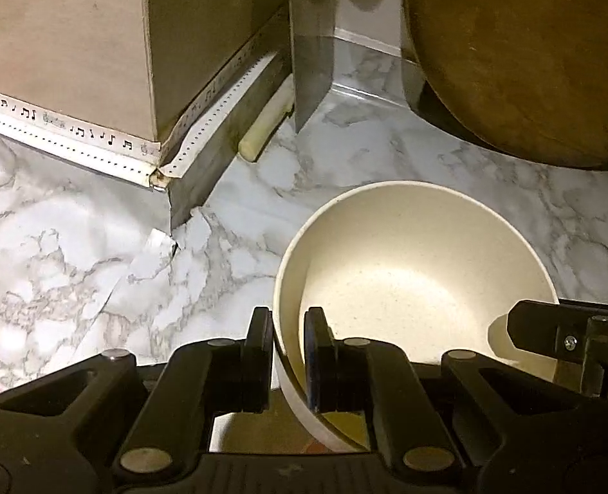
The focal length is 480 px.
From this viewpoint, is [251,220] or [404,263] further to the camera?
[251,220]

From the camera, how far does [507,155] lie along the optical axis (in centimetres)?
46.2

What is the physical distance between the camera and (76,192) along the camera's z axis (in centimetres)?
34.5

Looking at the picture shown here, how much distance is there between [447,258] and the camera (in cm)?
20.8

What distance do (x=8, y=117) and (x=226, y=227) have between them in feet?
0.65

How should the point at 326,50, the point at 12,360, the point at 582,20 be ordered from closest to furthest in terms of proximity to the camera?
the point at 12,360 < the point at 582,20 < the point at 326,50

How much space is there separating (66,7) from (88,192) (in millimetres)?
148

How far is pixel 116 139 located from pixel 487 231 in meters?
0.24

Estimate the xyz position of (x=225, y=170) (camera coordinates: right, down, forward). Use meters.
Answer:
(-0.065, -0.064, 0.394)

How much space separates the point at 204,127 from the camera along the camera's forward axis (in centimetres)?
33.8

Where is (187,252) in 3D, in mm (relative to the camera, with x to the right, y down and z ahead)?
(-84, 5, 341)

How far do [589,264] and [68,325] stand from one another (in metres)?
0.43

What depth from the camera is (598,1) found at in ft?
0.99

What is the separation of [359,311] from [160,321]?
0.16 m

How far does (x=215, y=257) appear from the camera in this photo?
34.3 centimetres

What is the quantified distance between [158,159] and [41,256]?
0.392ft

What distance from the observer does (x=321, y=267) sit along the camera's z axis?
199mm

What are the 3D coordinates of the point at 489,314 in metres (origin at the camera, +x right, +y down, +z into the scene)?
(0.082, 0.031, 0.202)

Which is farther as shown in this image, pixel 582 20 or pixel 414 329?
pixel 582 20

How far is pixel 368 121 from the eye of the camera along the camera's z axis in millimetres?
458

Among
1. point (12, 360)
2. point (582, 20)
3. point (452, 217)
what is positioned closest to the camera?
point (452, 217)

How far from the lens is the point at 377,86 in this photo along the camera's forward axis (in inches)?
18.67

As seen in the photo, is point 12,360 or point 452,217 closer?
point 452,217
